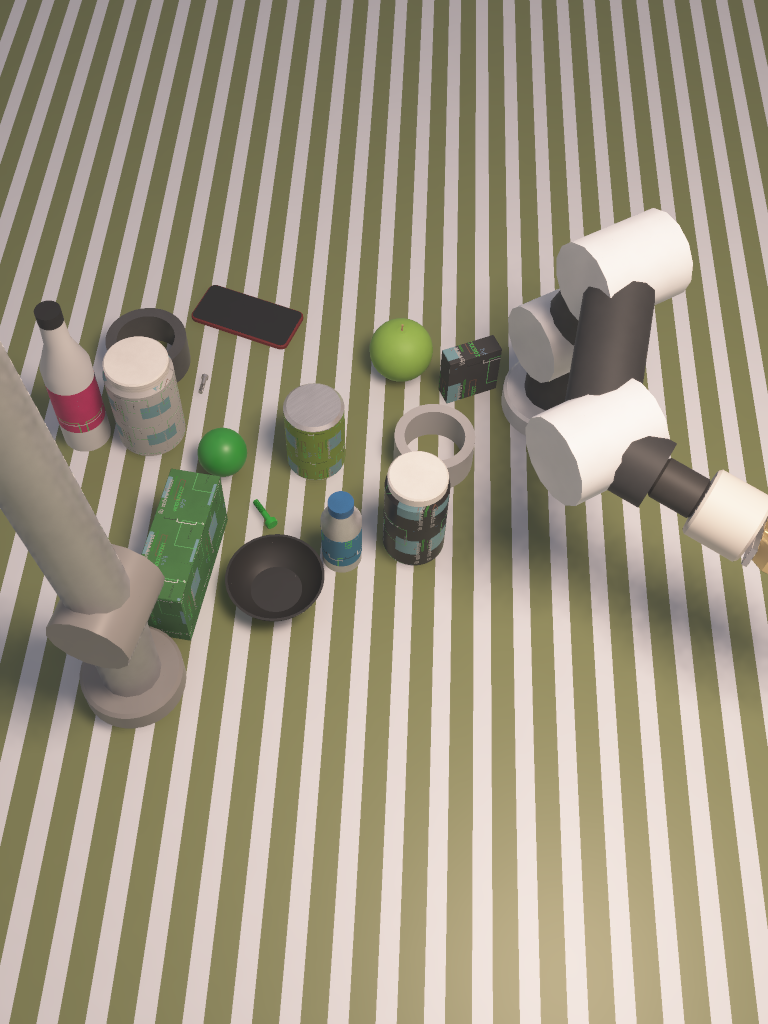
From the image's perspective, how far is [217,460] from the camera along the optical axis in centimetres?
141.6

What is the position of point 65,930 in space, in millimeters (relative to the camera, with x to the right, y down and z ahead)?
(-320, 421, 1161)

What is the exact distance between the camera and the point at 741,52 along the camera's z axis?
1948mm

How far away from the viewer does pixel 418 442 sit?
1.497 meters

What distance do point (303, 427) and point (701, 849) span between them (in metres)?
0.645

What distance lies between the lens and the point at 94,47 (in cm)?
192.2

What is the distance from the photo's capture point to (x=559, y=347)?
1352 mm

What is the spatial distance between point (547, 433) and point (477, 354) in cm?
35.9

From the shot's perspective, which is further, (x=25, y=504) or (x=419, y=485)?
(x=419, y=485)

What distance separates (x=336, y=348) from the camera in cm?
158.0

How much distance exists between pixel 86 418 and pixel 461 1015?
809 millimetres

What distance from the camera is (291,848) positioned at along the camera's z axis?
1.210 m

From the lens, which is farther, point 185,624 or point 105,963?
point 185,624

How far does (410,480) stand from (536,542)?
21.6cm

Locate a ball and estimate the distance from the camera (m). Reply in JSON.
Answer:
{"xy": [222, 452], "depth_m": 1.414}

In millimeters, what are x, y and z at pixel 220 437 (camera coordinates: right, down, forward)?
(-201, -91, 1418)

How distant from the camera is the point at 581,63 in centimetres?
192.4

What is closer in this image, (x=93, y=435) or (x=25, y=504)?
(x=25, y=504)
